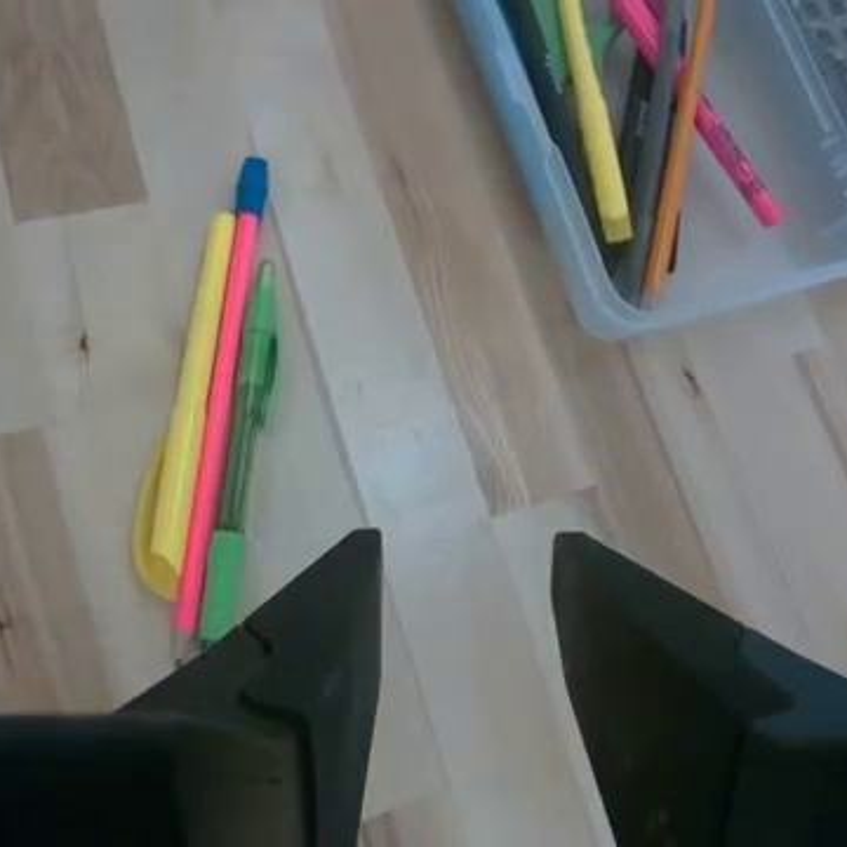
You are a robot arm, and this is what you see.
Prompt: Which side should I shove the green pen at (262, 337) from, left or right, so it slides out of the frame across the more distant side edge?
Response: left

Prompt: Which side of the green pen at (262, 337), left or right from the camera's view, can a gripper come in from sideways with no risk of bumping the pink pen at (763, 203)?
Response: left

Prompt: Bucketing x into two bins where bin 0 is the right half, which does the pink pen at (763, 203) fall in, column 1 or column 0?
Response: column 0

